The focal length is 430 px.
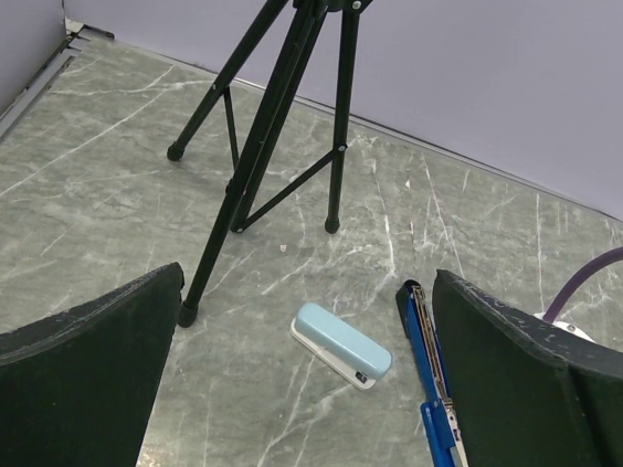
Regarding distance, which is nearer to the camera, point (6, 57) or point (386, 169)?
point (6, 57)

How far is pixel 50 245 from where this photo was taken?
0.427 m

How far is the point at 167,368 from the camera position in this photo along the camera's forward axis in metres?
0.399

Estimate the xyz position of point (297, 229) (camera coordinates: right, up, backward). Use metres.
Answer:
(-0.017, 0.006, -0.543)

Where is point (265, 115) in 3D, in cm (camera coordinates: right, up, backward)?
(-3.3, 8.5, -31.1)

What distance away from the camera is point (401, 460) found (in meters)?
0.420

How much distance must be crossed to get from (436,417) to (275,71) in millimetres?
368

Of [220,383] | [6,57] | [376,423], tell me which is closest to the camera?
[220,383]

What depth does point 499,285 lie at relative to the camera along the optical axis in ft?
1.990

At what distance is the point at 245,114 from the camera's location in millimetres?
640

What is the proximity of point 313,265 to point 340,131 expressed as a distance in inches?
7.04

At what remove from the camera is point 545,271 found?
65.9 cm

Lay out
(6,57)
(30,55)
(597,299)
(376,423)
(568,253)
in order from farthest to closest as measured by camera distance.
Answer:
(568,253)
(597,299)
(30,55)
(6,57)
(376,423)

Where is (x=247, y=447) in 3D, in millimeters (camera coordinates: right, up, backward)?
(-56, -188, -383)

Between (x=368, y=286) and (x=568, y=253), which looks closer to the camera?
(x=368, y=286)

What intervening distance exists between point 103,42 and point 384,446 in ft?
2.102

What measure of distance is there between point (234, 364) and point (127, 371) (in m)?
0.325

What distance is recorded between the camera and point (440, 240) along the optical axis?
61.8cm

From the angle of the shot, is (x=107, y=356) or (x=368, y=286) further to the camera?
(x=368, y=286)

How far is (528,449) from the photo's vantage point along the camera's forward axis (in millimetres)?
79

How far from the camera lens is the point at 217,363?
0.416 m

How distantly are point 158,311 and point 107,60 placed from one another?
1.942 ft

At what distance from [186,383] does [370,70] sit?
52.2 centimetres
